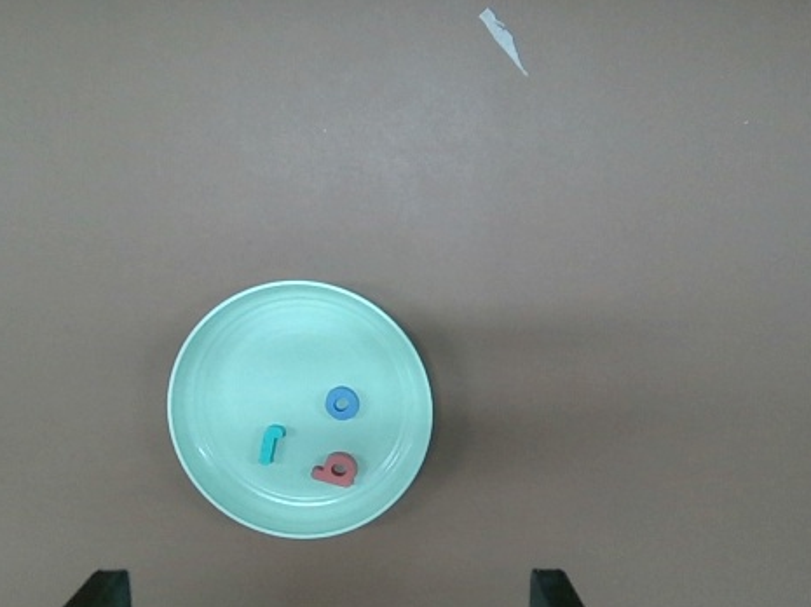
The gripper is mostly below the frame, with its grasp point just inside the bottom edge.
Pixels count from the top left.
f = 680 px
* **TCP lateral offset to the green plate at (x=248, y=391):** left by 8.8 centimetres
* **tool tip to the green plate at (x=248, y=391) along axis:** 35.6 centimetres
